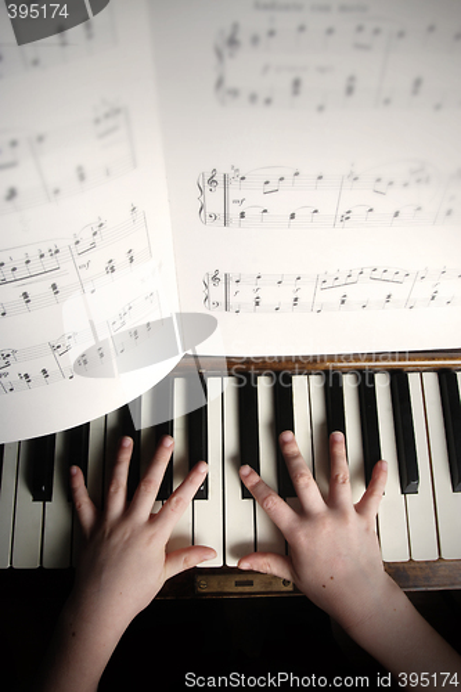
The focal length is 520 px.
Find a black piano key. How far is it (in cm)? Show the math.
Pixel: (404, 432)
Opposite edges: (398, 371), (410, 492)
Size in the image = √((410 − 398)² + (492 − 371)²) = 122 px
Actual size ≈ 9.3 cm
Depth = focal length × actual size / size in the image = 520 × 9.3 / 122 = 39.6 cm
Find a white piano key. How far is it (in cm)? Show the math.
Pixel: (392, 492)
Opposite edges: (382, 372), (396, 561)
Size in the image = √((396 − 382)² + (561 − 372)²) = 190 px
Actual size ≈ 14.3 cm
Depth = focal length × actual size / size in the image = 520 × 14.3 / 190 = 39.1 cm
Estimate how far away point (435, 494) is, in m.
0.404
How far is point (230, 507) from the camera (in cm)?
39.5
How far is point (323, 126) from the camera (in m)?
0.269
